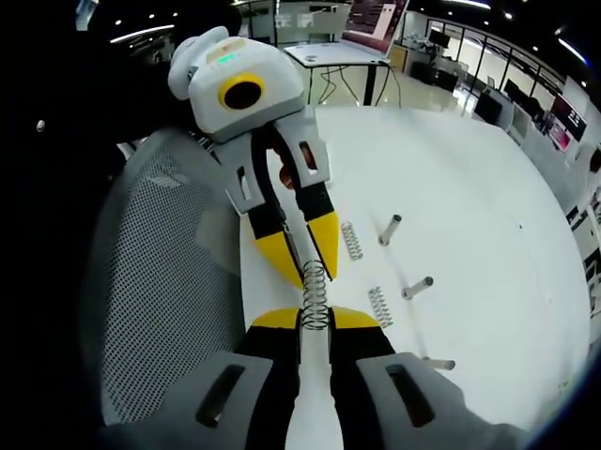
Distance of pixel column 320, row 368 from the lens? Answer in inches.
7.0

need distance pixel column 352, row 292 to pixel column 440, row 151
Answer in inches.
16.4

Which of pixel column 440, row 151 and pixel column 450, row 86 is at the front, depth-wise?
pixel column 440, row 151

Checking: how far is pixel column 320, row 368 from pixel column 242, row 309? Answer in inches.
5.5

How far is pixel column 450, row 86 located from pixel column 418, row 343? Answer in inches.
210.1

In this photo, does pixel column 418, row 343 lie less than 3.1 inches from the point the shot was taken from?
no

Please tell me the depth of pixel column 430, row 229 as seen from the camera. Answer in inches.
10.8

